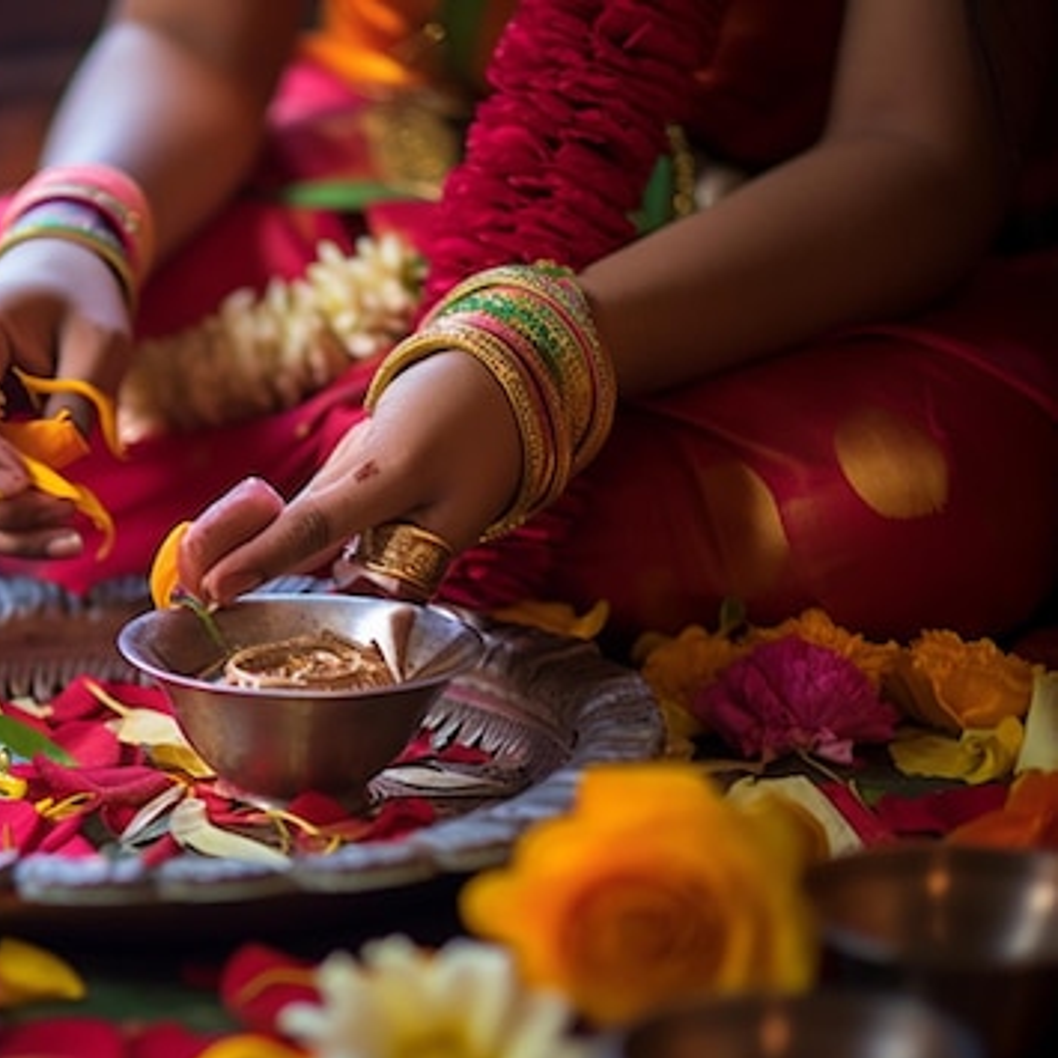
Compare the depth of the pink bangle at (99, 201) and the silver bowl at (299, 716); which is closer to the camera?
The closer one is the silver bowl.
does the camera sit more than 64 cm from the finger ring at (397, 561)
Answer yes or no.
yes
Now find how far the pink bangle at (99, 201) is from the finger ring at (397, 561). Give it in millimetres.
Roughly 262 mm.
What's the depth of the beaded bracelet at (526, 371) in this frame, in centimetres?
Around 125.0 cm.
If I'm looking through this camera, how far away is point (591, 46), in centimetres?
Point (591, 46) sits about 135.3 cm away.
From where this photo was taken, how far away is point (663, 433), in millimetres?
1346 mm.
